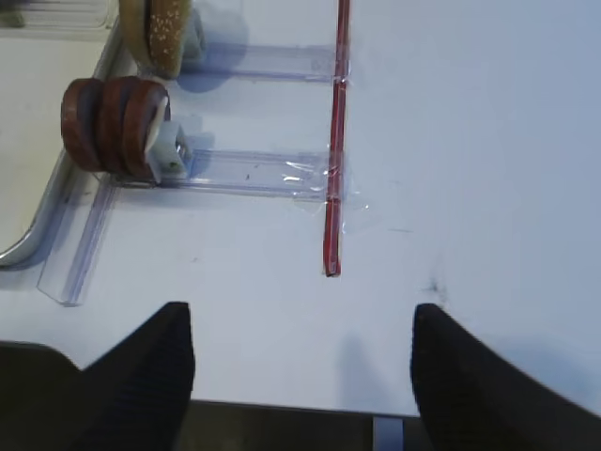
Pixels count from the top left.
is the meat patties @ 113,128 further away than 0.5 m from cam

No.

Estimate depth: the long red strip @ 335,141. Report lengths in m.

About 0.360 m.

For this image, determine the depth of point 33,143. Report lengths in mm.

About 355 mm.

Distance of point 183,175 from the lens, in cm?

About 33.5 cm.

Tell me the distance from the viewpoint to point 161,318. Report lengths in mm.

About 105 mm.

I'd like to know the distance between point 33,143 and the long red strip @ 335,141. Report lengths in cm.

About 23.3 cm.

